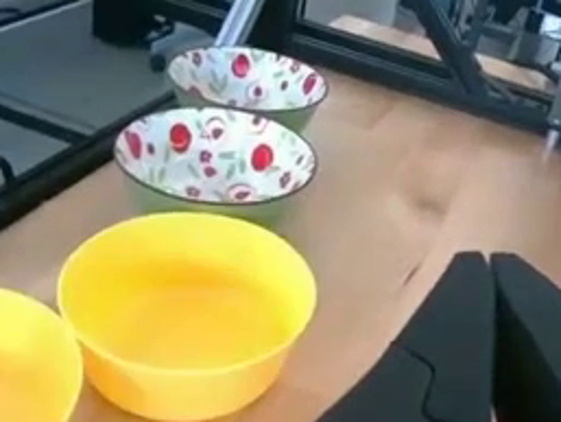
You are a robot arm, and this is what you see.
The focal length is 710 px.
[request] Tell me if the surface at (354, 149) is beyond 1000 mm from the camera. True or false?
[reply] false
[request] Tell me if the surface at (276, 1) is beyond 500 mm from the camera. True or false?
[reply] true
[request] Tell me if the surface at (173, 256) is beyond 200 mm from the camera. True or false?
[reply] true
